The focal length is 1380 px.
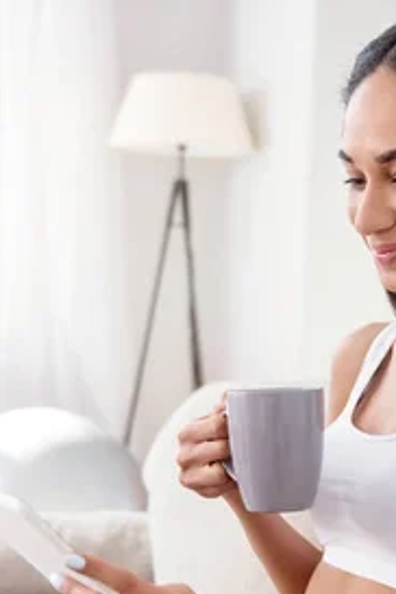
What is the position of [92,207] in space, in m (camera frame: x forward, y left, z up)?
(4.26, 0.32, 0.27)

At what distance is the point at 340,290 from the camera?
3670mm

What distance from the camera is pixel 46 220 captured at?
4259 mm

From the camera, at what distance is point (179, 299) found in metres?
4.57

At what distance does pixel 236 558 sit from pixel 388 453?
1.90 feet

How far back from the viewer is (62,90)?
425 centimetres

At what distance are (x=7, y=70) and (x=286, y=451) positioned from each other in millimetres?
3273

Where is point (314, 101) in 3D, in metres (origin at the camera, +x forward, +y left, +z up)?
(3.64, -0.30, 0.51)

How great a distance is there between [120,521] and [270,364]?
1697 mm

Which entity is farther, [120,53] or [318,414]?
[120,53]

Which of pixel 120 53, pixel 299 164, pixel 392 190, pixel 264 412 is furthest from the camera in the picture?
pixel 120 53

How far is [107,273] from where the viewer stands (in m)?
4.28

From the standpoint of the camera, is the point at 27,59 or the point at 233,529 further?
the point at 27,59

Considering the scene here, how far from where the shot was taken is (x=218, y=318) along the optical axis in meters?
4.58

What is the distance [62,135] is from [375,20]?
1076 millimetres

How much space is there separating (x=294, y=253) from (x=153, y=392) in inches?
39.1

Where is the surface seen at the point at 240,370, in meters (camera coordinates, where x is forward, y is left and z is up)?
(4.38, -0.13, -0.23)

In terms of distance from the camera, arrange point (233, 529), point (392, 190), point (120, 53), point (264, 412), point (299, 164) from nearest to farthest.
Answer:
point (264, 412)
point (392, 190)
point (233, 529)
point (299, 164)
point (120, 53)

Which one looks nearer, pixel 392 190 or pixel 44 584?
pixel 392 190

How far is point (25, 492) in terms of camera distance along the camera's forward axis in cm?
290

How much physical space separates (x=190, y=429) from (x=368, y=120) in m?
0.35

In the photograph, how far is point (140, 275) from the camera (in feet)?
14.9

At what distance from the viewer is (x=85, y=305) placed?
14.0ft
